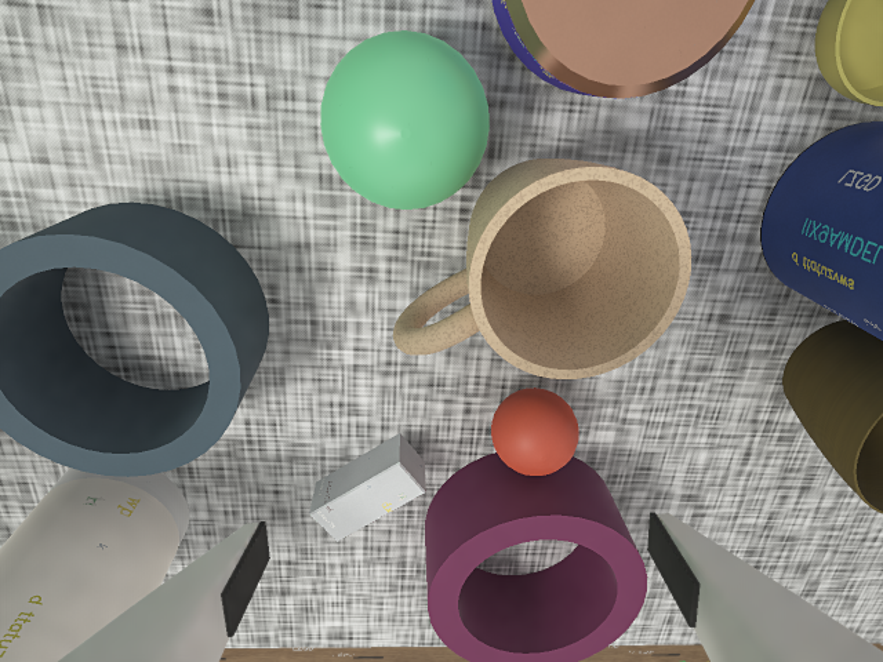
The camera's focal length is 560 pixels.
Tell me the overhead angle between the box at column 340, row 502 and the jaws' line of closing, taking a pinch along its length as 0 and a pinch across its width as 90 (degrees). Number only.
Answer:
31
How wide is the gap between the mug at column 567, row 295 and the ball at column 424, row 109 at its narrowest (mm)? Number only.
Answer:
9
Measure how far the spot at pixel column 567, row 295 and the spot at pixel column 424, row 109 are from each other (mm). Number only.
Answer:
106
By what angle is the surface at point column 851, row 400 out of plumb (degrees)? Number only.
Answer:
6
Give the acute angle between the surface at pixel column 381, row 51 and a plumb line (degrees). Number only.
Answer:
35
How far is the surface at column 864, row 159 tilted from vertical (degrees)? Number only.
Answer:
0
